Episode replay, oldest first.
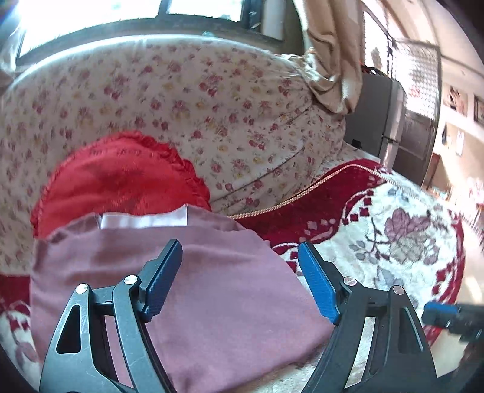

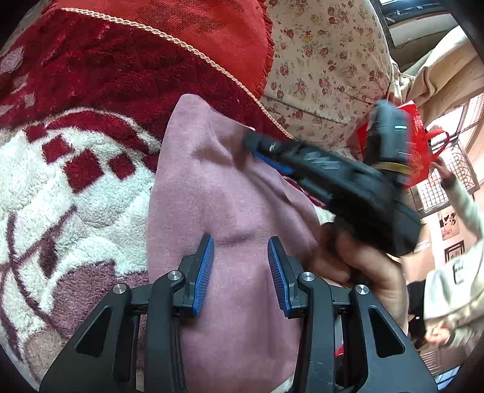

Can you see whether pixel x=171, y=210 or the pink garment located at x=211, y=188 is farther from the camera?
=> Probably the pink garment located at x=211, y=188.
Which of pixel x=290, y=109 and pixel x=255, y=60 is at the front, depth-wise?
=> Pixel x=255, y=60, it seems.
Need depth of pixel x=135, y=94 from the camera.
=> I'd estimate 12.1 centimeters.
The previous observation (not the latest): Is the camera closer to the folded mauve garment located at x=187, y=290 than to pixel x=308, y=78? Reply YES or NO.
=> YES
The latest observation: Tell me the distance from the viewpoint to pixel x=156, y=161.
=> 14.5 centimeters from the camera.
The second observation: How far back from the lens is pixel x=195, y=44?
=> 14.6 centimeters.
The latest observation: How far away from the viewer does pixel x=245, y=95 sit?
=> It's about 21.0 centimeters away.
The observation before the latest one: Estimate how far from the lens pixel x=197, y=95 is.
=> Around 43.5 centimeters.
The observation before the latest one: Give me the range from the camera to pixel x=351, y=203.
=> It's roughly 42.9 centimeters from the lens.
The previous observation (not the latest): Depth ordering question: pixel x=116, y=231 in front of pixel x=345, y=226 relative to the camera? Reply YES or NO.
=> YES
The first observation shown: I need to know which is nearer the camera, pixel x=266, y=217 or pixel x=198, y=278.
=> I'd say pixel x=198, y=278.
